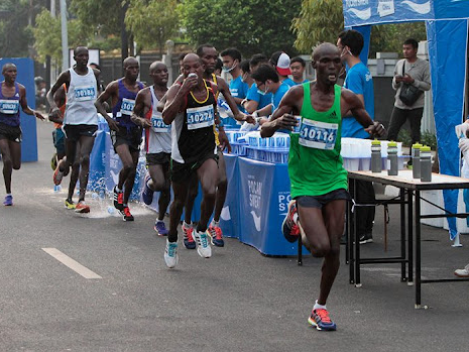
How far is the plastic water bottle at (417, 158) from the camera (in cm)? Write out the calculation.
Edge pixels: (416, 143), (415, 178)
True span ≈ 28.4 cm
Apparent span = √((416 - 415)² + (178 - 143)²) = 35 px
Focal length ≈ 1110 px
Distance from the camera = focal length · true span / apparent span = 1110 · 28.4 / 35 = 900.7 cm
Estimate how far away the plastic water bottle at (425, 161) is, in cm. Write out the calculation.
Edge pixels: (426, 145), (426, 182)
True span ≈ 28.8 cm
Apparent span = 182 - 145 = 37 px
Distance from the camera = focal length · true span / apparent span = 1110 · 28.8 / 37 = 864.0 cm
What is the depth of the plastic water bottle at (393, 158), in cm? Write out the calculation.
Edge pixels: (392, 141), (393, 175)
True span ≈ 28.5 cm
Apparent span = √((393 - 392)² + (175 - 141)²) = 34 px
Distance from the camera = focal length · true span / apparent span = 1110 · 28.5 / 34 = 930.4 cm
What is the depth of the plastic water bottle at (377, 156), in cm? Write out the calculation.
Edge pixels: (376, 139), (376, 172)
True span ≈ 28.4 cm
Apparent span = 172 - 139 = 33 px
Distance from the camera = focal length · true span / apparent span = 1110 · 28.4 / 33 = 955.3 cm
